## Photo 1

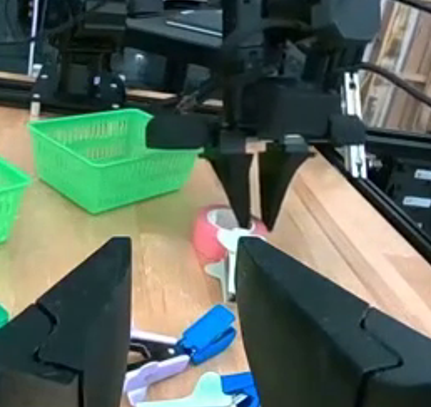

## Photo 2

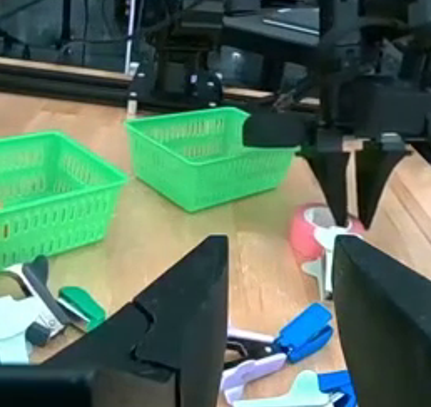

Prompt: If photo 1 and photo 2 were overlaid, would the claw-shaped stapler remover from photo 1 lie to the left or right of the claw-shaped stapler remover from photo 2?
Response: left

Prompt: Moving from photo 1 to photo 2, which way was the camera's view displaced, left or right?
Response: left

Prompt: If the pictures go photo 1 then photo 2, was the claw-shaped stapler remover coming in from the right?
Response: no

